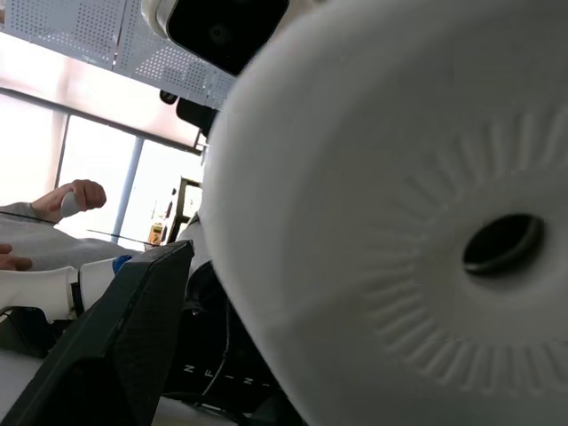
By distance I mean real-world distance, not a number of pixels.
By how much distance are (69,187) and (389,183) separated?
3.404 feet

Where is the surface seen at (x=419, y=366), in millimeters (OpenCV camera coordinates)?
(26, 30, 67)

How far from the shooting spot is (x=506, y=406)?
0.212ft

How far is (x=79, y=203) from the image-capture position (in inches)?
35.66

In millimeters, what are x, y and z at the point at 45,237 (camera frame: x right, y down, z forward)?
(-596, 65, 853)

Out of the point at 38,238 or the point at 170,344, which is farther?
the point at 38,238

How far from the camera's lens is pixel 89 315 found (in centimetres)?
6.6

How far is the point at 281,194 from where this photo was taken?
0.06 metres

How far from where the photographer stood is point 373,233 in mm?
63

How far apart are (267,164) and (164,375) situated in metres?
0.06

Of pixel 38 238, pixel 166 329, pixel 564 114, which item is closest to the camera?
pixel 564 114

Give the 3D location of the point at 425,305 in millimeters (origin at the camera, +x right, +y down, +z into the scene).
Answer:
(27, 18, 67)

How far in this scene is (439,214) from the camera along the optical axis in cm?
6.3

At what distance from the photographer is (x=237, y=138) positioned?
2.83 inches

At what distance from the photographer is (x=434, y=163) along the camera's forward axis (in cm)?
5.9

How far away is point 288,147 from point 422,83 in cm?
2.6

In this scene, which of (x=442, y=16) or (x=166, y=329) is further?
(x=166, y=329)

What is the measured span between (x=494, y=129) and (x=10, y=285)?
1.294 feet

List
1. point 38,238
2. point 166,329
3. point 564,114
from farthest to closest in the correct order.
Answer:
point 38,238 > point 166,329 > point 564,114

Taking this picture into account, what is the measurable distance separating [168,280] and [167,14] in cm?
10.5

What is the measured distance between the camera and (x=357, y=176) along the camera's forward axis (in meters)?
0.06

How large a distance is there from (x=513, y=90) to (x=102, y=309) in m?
0.09

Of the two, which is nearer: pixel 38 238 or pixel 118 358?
pixel 118 358
